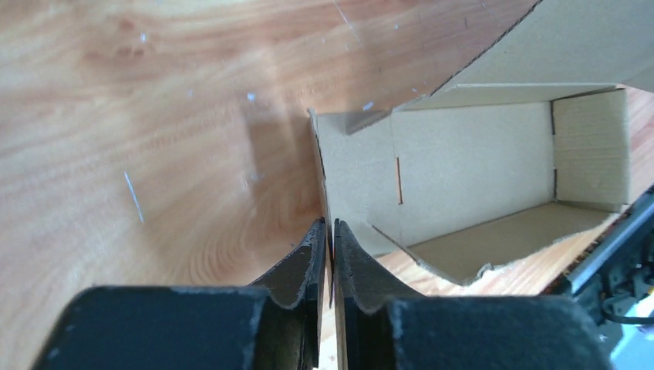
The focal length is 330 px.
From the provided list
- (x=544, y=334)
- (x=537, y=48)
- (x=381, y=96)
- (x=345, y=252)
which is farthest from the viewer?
(x=381, y=96)

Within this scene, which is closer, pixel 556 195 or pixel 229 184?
pixel 229 184

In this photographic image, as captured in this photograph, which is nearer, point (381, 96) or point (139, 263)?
point (139, 263)

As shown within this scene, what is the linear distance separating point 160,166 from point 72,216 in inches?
1.52

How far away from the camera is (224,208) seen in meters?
0.164

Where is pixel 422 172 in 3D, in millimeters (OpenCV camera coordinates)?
(59, -11, 221)

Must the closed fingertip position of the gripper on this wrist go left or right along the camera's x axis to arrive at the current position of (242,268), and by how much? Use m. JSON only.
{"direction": "left", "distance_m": 0.045}

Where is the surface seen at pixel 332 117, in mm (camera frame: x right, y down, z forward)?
(0, -40, 188)

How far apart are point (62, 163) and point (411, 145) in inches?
7.11

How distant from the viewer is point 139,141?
0.474 feet

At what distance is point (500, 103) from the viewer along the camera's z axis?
24.7 centimetres

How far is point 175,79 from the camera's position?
150mm

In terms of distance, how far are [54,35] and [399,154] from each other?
17.6cm

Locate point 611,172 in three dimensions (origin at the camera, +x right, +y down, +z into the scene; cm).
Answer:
(21.6, -1.2, 25.6)

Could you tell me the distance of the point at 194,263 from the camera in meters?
0.159

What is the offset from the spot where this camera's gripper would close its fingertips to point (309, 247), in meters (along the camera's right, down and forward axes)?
(-0.006, 0.002, -0.041)

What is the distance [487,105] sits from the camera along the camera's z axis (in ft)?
0.794

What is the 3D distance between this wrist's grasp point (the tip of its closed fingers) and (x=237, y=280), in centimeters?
5.9

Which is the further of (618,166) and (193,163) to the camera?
(618,166)

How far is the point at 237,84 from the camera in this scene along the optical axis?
0.534 ft

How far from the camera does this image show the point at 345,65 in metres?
0.191

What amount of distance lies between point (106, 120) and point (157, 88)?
2.5cm

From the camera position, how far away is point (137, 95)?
5.63 inches

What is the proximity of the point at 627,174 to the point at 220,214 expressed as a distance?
0.957 feet

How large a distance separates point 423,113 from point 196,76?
0.138 metres

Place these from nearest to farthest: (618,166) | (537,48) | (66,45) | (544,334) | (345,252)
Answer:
(544,334)
(345,252)
(66,45)
(537,48)
(618,166)

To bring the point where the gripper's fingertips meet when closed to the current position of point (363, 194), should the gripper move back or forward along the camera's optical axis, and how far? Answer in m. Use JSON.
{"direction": "forward", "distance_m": 0.052}
